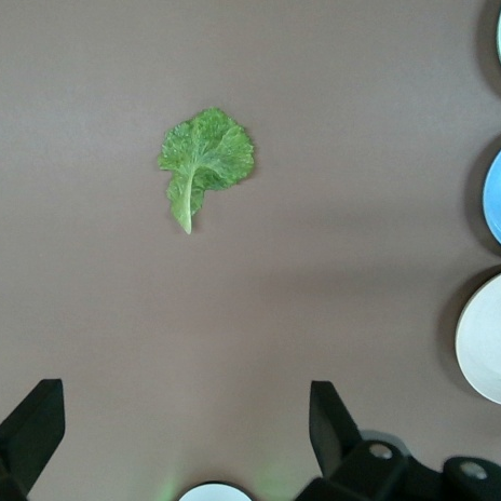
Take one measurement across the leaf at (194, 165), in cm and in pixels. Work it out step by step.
True size: about 14.0 cm
Edges: (166, 194), (237, 123)
Apparent size = sqrt((237 - 166)^2 + (194 - 123)^2) = 100 px
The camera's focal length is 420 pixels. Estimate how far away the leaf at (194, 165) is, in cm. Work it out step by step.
Depth = focal length * true size / apparent size = 420 * 14.0 / 100 = 58.8 cm
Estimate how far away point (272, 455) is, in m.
0.682
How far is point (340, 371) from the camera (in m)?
0.649
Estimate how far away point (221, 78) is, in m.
0.570
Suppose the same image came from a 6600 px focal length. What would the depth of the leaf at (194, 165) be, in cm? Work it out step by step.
Depth = focal length * true size / apparent size = 6600 * 14.0 / 100 = 924.0 cm
